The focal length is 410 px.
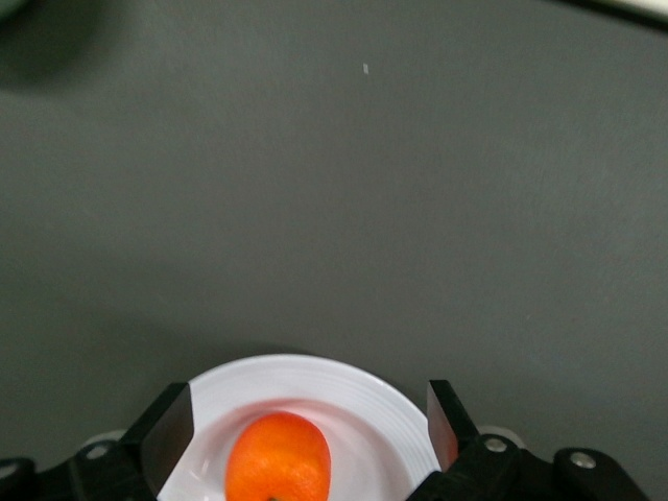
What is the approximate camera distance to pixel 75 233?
0.909 feet

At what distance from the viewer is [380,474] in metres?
0.279

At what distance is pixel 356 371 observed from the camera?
255 millimetres

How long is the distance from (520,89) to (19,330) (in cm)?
38.3

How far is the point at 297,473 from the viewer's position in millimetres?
232

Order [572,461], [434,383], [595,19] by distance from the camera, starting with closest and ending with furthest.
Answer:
[572,461] → [434,383] → [595,19]

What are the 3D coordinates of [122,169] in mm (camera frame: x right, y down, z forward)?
(-146, -58, 273)

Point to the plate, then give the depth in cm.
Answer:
[344,402], 26.1 cm

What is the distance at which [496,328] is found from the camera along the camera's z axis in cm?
28.1

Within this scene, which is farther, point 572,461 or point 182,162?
point 182,162

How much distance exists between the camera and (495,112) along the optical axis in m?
0.267

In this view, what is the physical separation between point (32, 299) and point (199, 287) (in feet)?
0.391

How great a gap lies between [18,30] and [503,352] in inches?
15.26

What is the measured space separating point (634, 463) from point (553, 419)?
0.222 ft

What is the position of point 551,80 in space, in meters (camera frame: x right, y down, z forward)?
(0.141, -0.115, 0.264)

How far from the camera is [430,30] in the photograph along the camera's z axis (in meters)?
0.262

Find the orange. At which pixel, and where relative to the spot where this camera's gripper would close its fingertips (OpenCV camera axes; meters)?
(277, 458), offset (-0.025, 0.058, 0.072)

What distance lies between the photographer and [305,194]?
0.897ft
